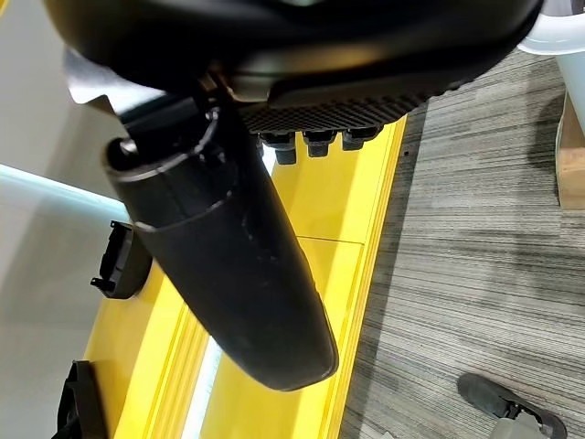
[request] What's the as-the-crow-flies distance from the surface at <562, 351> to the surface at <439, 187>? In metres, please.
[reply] 0.437 m
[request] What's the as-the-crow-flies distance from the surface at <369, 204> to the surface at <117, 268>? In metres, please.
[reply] 0.547 m
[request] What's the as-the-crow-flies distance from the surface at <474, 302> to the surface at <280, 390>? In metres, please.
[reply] 0.697 m
